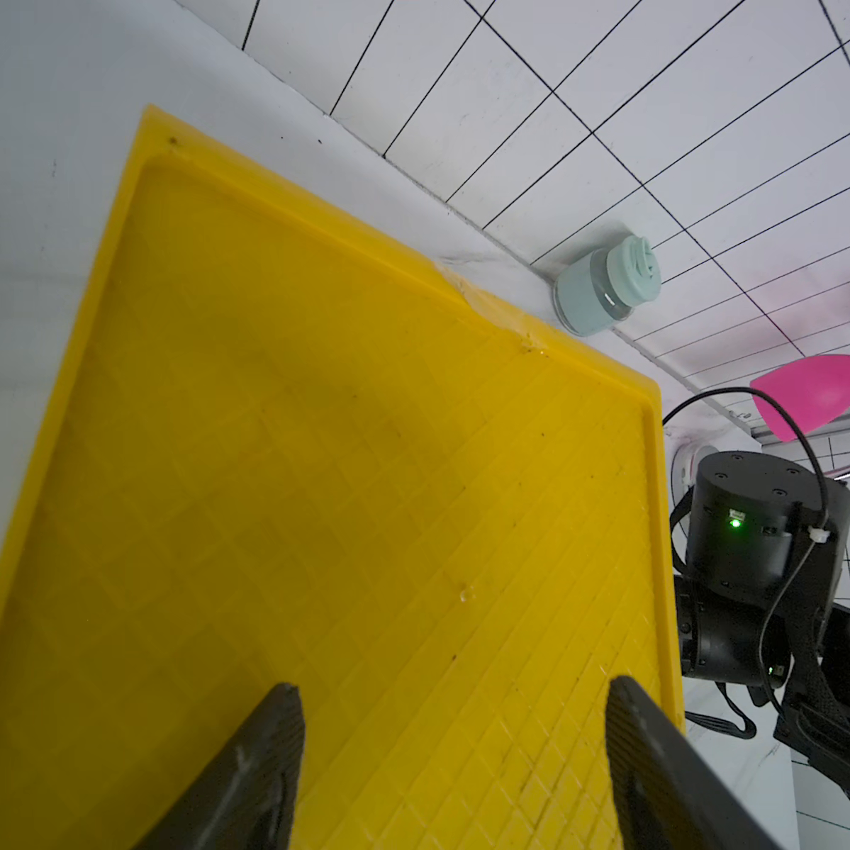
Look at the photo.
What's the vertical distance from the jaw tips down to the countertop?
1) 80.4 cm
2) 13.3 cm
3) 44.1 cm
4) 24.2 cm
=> 4) 24.2 cm
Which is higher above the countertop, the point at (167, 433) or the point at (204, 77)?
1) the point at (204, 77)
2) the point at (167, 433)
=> 2) the point at (167, 433)
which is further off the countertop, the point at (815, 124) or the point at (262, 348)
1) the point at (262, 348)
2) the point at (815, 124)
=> 2) the point at (815, 124)
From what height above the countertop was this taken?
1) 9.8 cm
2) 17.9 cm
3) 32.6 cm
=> 3) 32.6 cm
